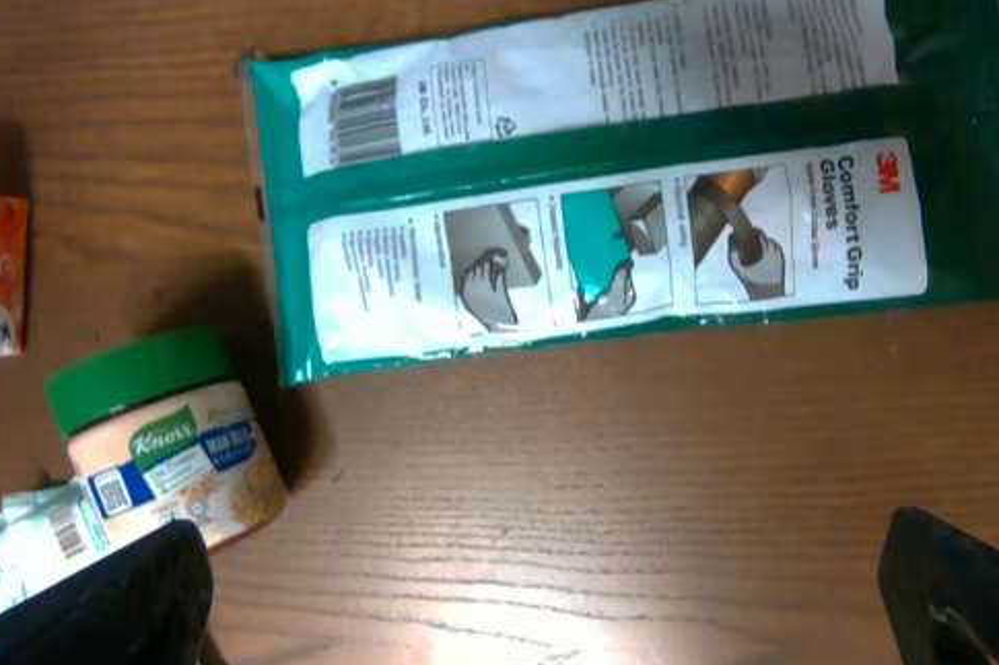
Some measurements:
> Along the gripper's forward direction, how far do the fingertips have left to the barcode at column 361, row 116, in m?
Approx. 0.217 metres.
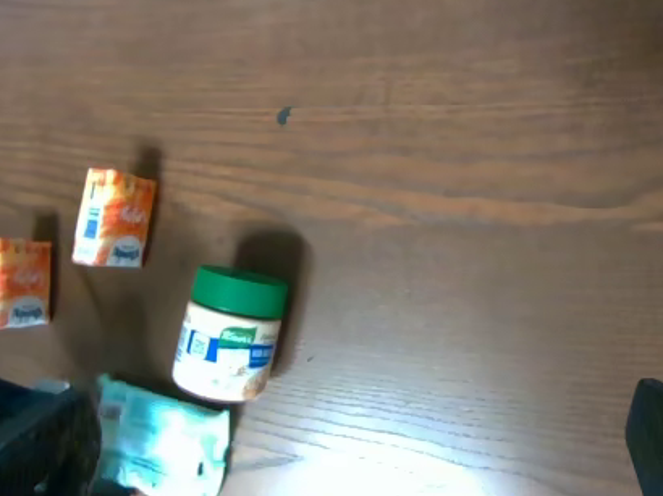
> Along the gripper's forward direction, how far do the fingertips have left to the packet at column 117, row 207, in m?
Approx. 0.305 metres.
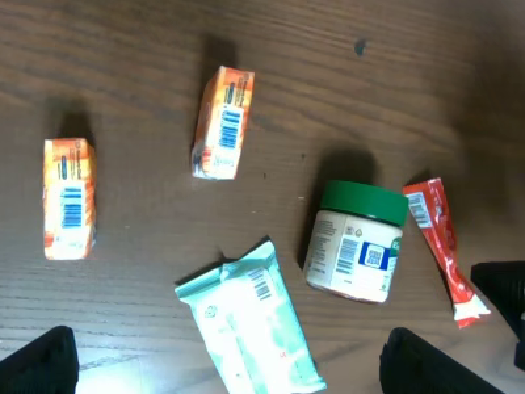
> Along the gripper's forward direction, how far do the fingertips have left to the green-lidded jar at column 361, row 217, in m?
Approx. 0.203 metres.
